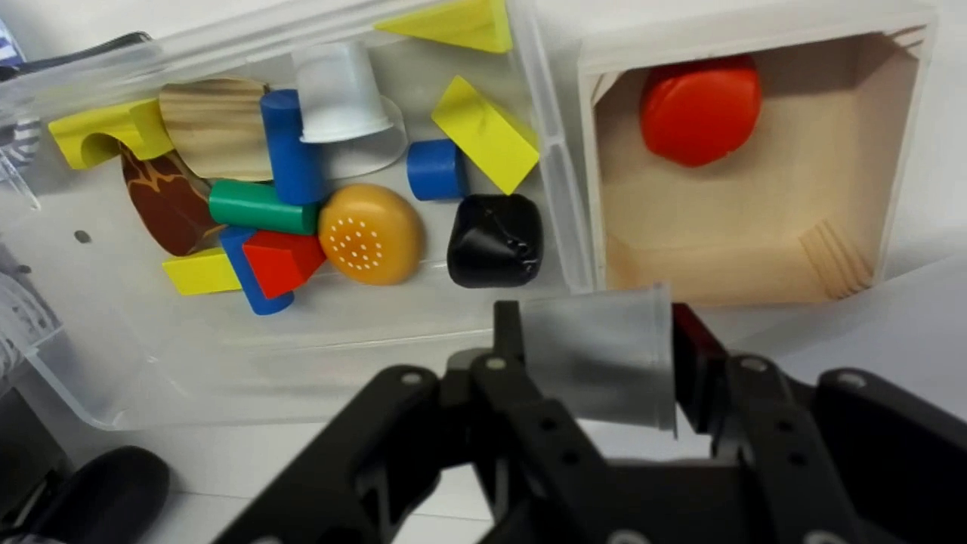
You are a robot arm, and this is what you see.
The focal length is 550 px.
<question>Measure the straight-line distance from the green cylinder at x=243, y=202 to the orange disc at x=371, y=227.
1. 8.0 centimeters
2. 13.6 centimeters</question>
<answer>1</answer>
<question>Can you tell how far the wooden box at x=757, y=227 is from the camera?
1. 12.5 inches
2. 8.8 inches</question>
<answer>1</answer>
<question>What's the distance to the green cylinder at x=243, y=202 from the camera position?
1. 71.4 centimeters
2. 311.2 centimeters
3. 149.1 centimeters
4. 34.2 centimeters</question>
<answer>4</answer>
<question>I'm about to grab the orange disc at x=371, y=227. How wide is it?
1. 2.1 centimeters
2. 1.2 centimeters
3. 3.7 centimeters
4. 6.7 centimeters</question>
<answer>4</answer>
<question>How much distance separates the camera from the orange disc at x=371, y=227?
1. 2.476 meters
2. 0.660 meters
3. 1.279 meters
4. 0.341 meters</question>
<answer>4</answer>
